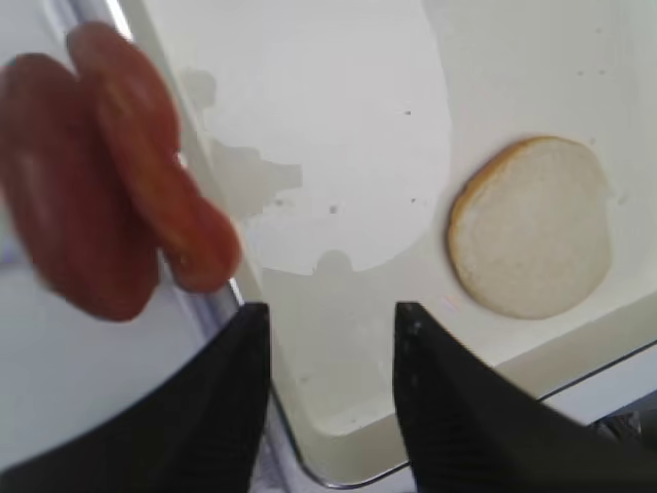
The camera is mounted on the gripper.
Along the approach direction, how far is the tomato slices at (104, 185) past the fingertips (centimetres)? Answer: 3.9 cm forward.
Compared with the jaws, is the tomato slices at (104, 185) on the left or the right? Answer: Left!
